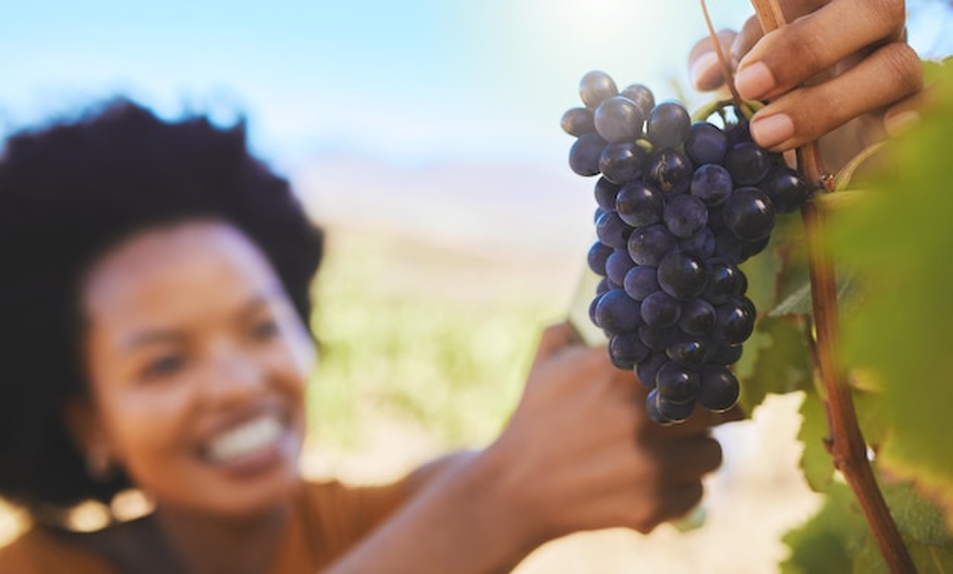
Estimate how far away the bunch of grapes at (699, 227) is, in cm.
33.4
